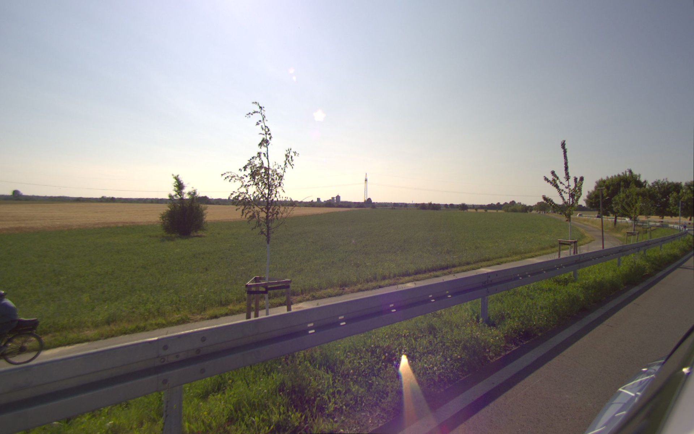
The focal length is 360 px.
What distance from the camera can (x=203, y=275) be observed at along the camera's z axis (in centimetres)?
1798

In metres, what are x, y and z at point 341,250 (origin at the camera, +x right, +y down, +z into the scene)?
(-0.07, 2.86, 28.26)

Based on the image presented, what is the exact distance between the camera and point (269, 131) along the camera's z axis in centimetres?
623

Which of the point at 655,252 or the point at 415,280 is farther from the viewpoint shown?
the point at 415,280

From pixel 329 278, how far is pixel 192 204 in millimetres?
27467

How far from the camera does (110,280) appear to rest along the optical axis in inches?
632

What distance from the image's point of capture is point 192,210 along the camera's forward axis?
39.1 meters

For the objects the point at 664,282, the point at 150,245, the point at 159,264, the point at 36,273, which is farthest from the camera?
the point at 150,245

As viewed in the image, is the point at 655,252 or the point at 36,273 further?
the point at 36,273

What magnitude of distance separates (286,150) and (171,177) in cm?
3811

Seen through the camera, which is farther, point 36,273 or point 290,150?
point 36,273

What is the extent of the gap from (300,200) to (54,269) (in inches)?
725

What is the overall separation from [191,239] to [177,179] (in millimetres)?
9620

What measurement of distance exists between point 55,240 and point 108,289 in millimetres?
22982

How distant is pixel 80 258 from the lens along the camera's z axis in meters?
22.8

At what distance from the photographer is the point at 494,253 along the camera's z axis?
92.2 feet

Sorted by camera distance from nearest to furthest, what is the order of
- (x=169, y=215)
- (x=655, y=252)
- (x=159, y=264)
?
1. (x=655, y=252)
2. (x=159, y=264)
3. (x=169, y=215)

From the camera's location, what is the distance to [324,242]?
33.5m

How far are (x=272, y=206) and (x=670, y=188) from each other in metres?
105

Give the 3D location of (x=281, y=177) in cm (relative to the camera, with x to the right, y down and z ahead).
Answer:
(-107, -60, 628)

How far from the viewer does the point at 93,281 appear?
52.7 feet

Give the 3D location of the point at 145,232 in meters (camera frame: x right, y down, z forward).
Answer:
(-22.40, 2.13, 40.91)

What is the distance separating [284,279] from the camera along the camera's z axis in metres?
17.4
